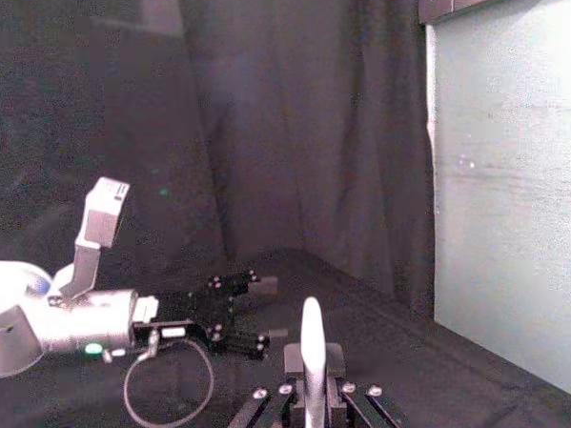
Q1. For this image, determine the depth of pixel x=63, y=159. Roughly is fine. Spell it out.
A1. seventy-one centimetres

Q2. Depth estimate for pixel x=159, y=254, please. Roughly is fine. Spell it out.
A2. eighty-one centimetres

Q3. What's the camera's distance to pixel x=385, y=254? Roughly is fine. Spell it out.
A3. ninety-one centimetres

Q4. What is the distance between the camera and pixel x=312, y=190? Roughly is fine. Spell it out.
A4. eighty-six centimetres

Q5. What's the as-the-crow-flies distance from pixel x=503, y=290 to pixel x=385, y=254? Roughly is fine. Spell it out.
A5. twenty-six centimetres

